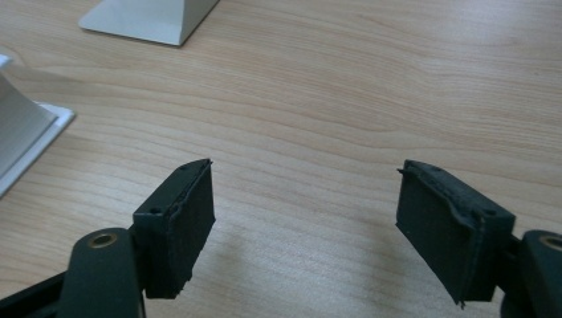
Question: How far back from the lens is pixel column 321, row 240?
(A) 5.5 cm (B) 2.6 cm (C) 1.3 cm (D) 11.5 cm
Answer: D

Question: I need to know which is nearer the camera, pixel column 130, row 125 or pixel column 381, row 39.
(A) pixel column 130, row 125 (B) pixel column 381, row 39
Answer: A

Question: Now find how far pixel column 472, row 284 is from pixel column 381, row 39.
(A) 15.7 cm (B) 9.8 cm
Answer: A

Question: How far back from the lens is pixel column 336, row 171?
(A) 13.2 cm (B) 6.8 cm (C) 25.5 cm
Answer: A

Question: Is pixel column 158, row 64 in excess of 27 cm from the lens?
(A) Yes (B) No
Answer: B

Question: How far away does pixel column 420, row 35 sit from the point where this was shot?
(A) 11.0 cm (B) 18.1 cm (C) 48.6 cm (D) 29.6 cm
Answer: B

Question: I want to know how far pixel column 472, row 284 is from the camera.
(A) 1.4 cm (B) 3.0 cm (C) 13.6 cm (D) 6.4 cm
Answer: D

